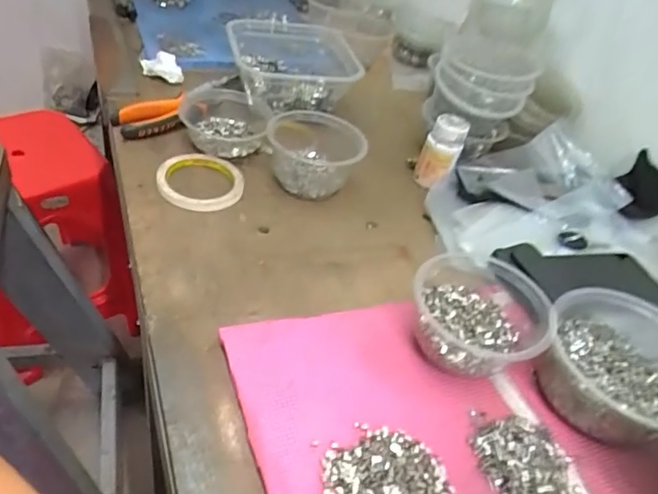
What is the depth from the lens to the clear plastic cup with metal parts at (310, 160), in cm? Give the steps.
Edge pixels: (268, 147), (368, 147)
Physical size across the line of sight ≈ 12.3 cm
Size in the image = 368 − 268 = 100 px
Focal length ≈ 510 px
Distance = focal length × physical size ÷ size in the image = 510 × 12.3 ÷ 100 = 62.7 cm
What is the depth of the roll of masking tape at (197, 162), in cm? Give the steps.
Edge pixels: (155, 182), (244, 182)
Physical size across the line of sight ≈ 10.3 cm
Size in the image = 244 − 155 = 89 px
Distance = focal length × physical size ÷ size in the image = 510 × 10.3 ÷ 89 = 59.0 cm
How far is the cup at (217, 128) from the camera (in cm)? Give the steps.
Edge pixels: (181, 122), (267, 122)
Physical size across the line of sight ≈ 11.0 cm
Size in the image = 267 − 181 = 86 px
Distance = focal length × physical size ÷ size in the image = 510 × 11.0 ÷ 86 = 65.2 cm
